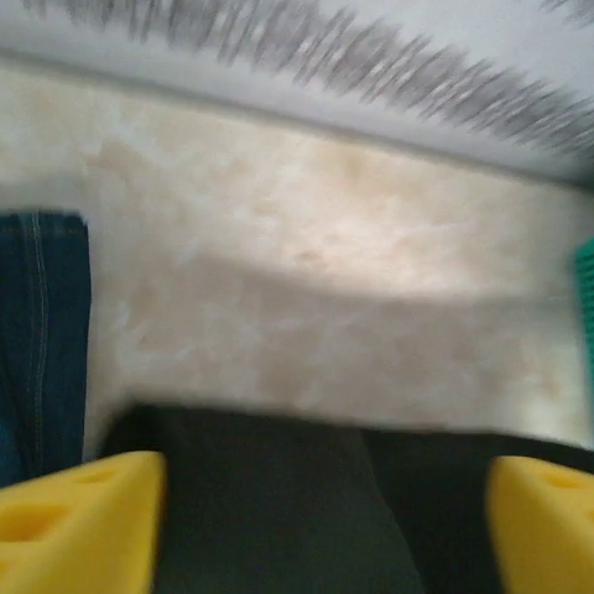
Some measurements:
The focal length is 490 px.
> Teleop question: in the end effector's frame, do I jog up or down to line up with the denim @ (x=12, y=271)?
down
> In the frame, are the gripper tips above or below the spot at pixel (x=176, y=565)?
above
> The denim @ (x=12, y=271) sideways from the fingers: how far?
17.8 cm left
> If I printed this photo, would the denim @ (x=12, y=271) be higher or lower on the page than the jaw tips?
higher
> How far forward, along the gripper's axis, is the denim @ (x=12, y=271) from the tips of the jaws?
18.1 cm
